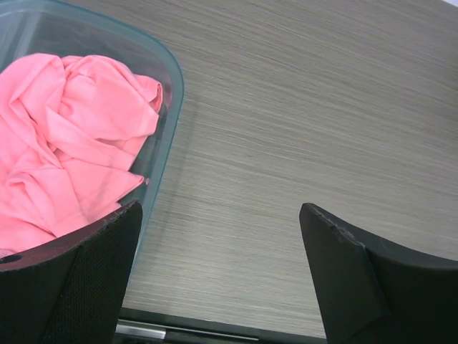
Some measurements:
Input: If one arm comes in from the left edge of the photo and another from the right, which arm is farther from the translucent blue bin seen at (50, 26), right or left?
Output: Right.
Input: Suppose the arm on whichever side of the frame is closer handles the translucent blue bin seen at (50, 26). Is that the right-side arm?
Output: No.
